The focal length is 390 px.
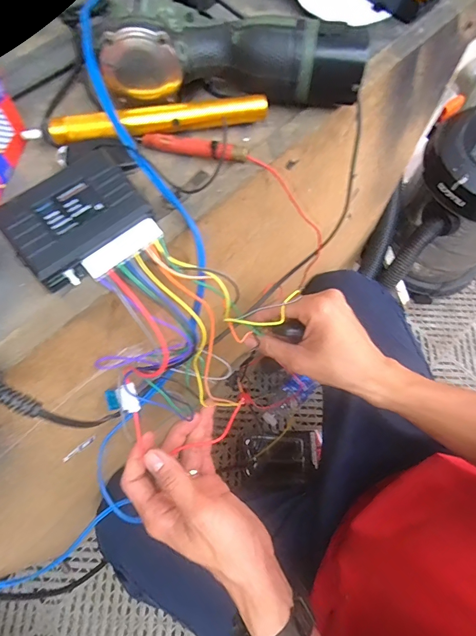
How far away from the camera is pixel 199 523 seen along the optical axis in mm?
306

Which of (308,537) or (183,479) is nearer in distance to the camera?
(183,479)

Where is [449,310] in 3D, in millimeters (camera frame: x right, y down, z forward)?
(542, -19, 1006)

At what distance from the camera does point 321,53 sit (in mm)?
276

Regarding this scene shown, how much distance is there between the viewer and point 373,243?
858 mm

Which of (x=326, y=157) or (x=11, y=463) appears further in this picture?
(x=326, y=157)

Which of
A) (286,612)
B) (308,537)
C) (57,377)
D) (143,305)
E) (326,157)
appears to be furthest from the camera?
(308,537)

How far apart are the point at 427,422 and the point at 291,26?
1.191 feet

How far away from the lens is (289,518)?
543 millimetres

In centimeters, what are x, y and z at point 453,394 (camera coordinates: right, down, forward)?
(21.4, 7.6, 38.8)

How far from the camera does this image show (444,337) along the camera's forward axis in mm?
981

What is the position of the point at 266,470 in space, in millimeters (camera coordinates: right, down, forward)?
(61, 321, 825)

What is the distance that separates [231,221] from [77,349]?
0.505 ft

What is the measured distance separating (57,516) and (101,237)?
1.560 feet

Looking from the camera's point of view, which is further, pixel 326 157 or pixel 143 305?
pixel 326 157

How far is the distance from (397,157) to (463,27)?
17.9 centimetres

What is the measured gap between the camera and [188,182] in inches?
11.55

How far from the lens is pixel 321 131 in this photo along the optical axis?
0.330 meters

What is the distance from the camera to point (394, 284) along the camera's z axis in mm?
972

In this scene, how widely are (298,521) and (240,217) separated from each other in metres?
0.430

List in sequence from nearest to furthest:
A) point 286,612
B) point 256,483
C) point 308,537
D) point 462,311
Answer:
point 286,612 < point 308,537 < point 256,483 < point 462,311

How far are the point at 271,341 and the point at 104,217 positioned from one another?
8.87 inches

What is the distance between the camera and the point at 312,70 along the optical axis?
0.934ft
